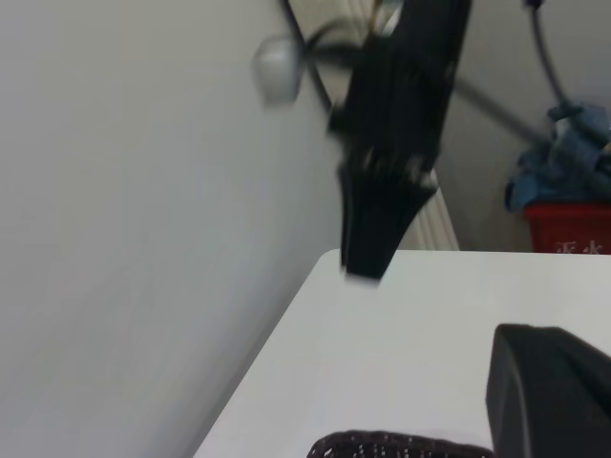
Q1. Which sits closer to the camera, the surface at column 535, row 98 or the surface at column 167, row 368, in this frame? Reply in plain English.
A1. Should be the surface at column 167, row 368.

Q2. Checking: how far is the surface at column 115, row 146 from my camera right now? Reply in plain English.
A2. Looks like 0.747 m.

Q3. What is the Euclidean distance between the surface at column 14, row 403 and the surface at column 265, row 303? Reply in plain English.
A3. Close to 0.466 m.

Q4. Tell me which of the surface at column 336, row 318 and the surface at column 265, row 303 sits nearer to the lens. Reply in plain English.
A4. The surface at column 336, row 318 is nearer the lens.

Q5. I'd like the distance from the camera to the surface at column 14, row 403. Reply in plain English.
A5. I'd estimate 0.624 m.

